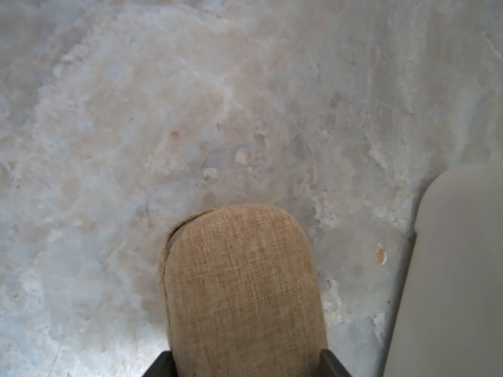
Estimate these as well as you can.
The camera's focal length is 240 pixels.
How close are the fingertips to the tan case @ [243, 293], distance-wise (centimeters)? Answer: ~2.9 cm.
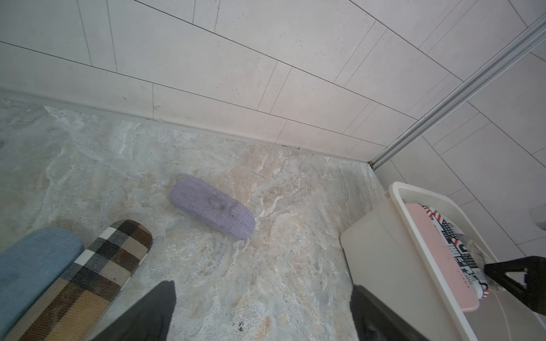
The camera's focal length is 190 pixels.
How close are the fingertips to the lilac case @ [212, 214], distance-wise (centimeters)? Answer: ~24.8 cm.
